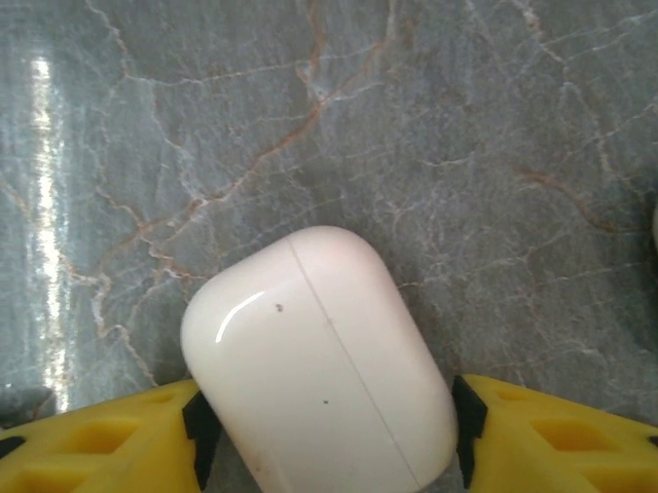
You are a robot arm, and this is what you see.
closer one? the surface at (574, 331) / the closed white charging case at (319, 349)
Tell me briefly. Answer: The nearer one is the closed white charging case at (319, 349).
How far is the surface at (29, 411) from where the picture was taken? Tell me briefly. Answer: 9.1 centimeters or so.
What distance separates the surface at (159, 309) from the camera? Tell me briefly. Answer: The surface at (159, 309) sits about 9.2 centimeters away.
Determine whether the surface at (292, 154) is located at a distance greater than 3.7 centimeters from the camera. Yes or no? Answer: yes
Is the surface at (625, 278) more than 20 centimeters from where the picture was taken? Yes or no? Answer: no
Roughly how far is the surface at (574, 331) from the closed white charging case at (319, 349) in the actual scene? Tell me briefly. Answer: 6.8 centimeters or so.
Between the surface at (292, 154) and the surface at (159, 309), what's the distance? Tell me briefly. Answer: About 4.7 centimeters, straight-line.
